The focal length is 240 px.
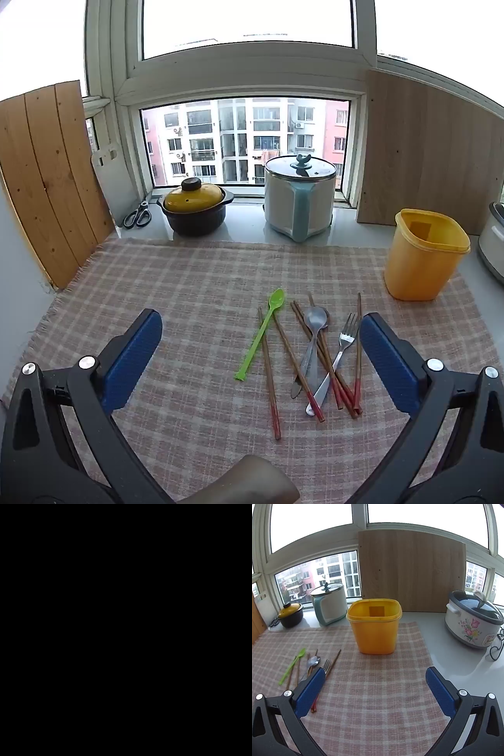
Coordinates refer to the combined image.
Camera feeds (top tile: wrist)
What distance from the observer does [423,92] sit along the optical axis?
0.38 metres

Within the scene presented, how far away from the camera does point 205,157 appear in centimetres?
68.8

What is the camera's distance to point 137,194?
710 mm

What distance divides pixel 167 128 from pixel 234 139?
21.8 centimetres

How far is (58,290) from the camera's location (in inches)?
16.26

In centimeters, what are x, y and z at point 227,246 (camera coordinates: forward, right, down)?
(52.7, -5.3, -1.2)

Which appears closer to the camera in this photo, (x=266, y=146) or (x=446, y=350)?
(x=446, y=350)

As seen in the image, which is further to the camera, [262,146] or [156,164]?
[156,164]

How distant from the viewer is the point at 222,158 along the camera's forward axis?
0.69 m

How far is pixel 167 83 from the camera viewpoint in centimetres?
49.2

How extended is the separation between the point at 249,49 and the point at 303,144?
1.027 ft

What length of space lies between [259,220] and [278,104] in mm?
330

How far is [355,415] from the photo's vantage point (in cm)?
23.4

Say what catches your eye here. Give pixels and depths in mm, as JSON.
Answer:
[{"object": "steel spoon", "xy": [313, 333], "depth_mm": 335}, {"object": "steel fork", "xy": [344, 343], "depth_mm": 325}, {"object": "checked cloth", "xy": [180, 279], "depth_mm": 452}, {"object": "green plastic spoon", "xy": [263, 330], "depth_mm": 351}, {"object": "yellow-lidded black pot", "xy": [195, 209], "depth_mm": 516}, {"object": "yellow tub", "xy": [426, 256], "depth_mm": 297}]

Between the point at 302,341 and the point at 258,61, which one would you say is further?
the point at 258,61

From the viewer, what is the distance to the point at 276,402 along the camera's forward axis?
10.49 inches

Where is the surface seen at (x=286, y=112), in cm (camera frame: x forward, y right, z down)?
(57.6, 9.2, -38.6)

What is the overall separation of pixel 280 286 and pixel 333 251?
15.7 cm
